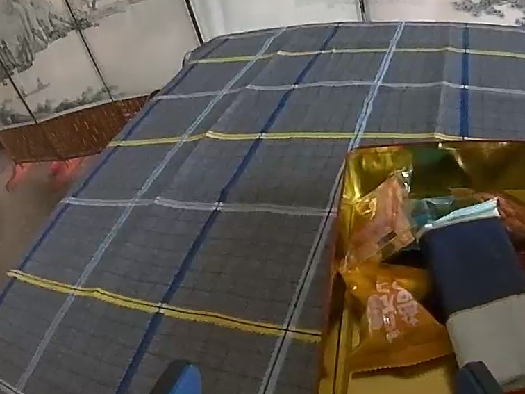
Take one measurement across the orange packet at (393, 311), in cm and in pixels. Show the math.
Real size ≈ 6.0 cm
Endpoints: (387, 265), (401, 367)
Apparent size = √((401 − 387)² + (367 − 265)²) = 103 px
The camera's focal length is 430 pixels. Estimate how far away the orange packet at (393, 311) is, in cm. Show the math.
Distance = focal length × real size ÷ apparent size = 430 × 6.0 ÷ 103 = 25.0 cm
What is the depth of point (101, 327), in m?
0.303
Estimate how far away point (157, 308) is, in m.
0.306
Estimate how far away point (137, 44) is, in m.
1.213
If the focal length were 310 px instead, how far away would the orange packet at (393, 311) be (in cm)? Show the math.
Distance = focal length × real size ÷ apparent size = 310 × 6.0 ÷ 103 = 18.1 cm
